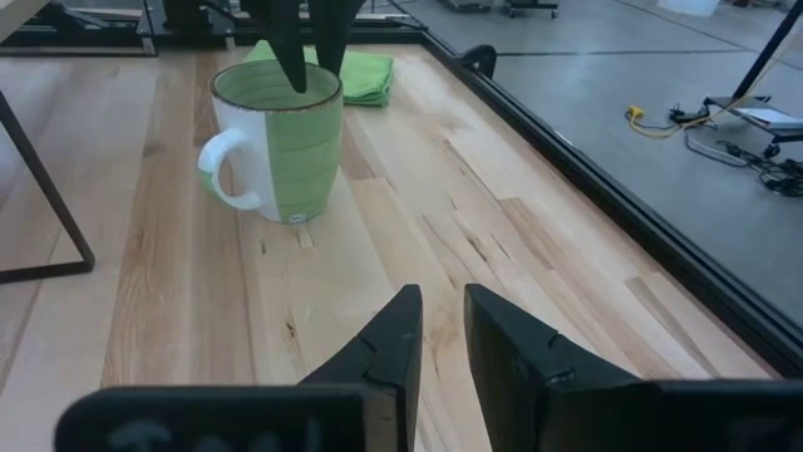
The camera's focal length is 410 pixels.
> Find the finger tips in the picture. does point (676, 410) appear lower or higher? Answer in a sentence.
In the picture, point (676, 410) appears lower than the finger tips.
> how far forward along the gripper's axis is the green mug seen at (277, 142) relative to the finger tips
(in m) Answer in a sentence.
The axial distance from the jaws to the green mug seen at (277, 142) is 0.174 m.
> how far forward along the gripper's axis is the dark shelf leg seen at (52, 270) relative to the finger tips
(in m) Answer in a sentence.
The axial distance from the jaws to the dark shelf leg seen at (52, 270) is 0.144 m.
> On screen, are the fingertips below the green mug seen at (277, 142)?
Yes.
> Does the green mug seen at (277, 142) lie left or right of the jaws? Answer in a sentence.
To line up with the green mug seen at (277, 142), the gripper must shift left.
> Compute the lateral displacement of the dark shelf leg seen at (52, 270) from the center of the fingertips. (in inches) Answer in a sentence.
To line the gripper up with the dark shelf leg seen at (52, 270), it needs to move 9.6 in left.
